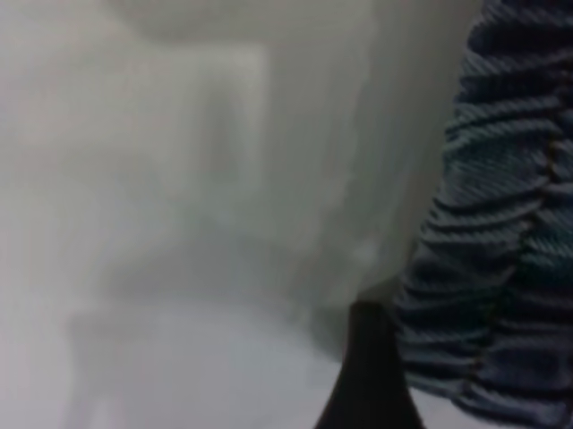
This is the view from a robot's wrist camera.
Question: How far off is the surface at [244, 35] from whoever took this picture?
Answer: 10.1 cm

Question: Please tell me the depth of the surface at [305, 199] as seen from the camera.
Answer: 11.5 cm

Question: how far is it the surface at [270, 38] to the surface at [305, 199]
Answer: 3.3 cm

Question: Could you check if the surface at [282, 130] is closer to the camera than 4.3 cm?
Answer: No

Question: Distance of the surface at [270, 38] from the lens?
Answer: 10.2 cm

